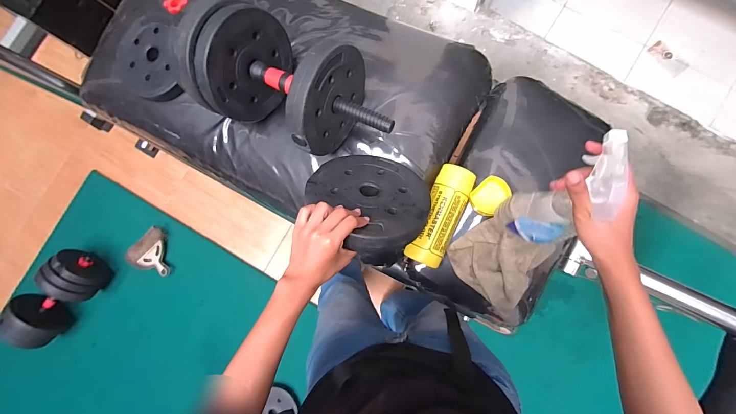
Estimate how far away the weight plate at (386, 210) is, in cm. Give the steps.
Edge pixels: (320, 166), (415, 239)
Real span ≈ 18.7 cm
Apparent span = sqrt((415 - 320)^2 + (239 - 166)^2) = 120 px
Focal length ≈ 330 px
Depth = focal length * real span / apparent span = 330 * 18.7 / 120 = 51.4 cm
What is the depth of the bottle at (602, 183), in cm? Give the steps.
Edge pixels: (506, 226), (627, 145)
Real span ≈ 18.5 cm
Apparent span = sqrt((627 - 506)^2 + (226 - 145)^2) = 146 px
Depth = focal length * real span / apparent span = 330 * 18.5 / 146 = 41.8 cm
